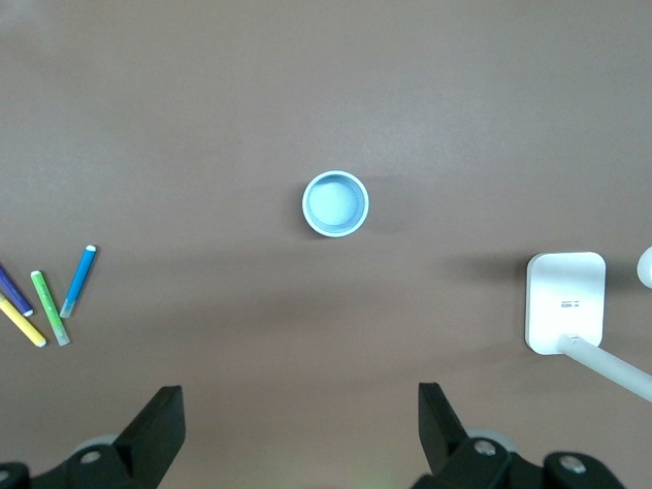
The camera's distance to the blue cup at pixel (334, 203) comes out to 0.616m.
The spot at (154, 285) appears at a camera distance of 0.666m.
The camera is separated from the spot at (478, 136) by 0.617m.
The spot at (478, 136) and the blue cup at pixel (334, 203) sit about 0.246m from each other.
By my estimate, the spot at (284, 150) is 0.629m from the camera.
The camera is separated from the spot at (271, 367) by 0.680m.
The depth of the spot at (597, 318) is 0.630m.
